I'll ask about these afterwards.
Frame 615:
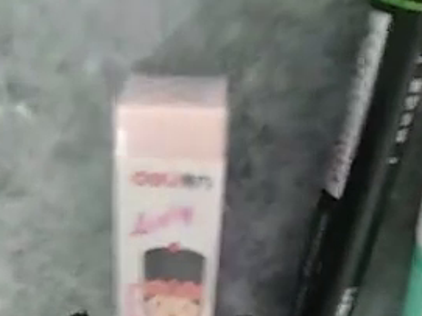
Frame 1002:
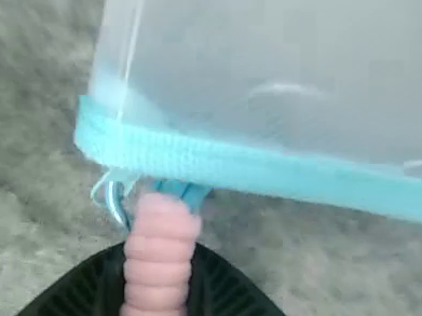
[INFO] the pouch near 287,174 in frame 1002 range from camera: 12 centimeters
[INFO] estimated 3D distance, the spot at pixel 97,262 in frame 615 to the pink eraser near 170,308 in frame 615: 2 centimeters
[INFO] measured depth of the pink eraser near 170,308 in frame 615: 11 centimeters
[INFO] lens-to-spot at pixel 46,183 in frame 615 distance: 12 centimeters
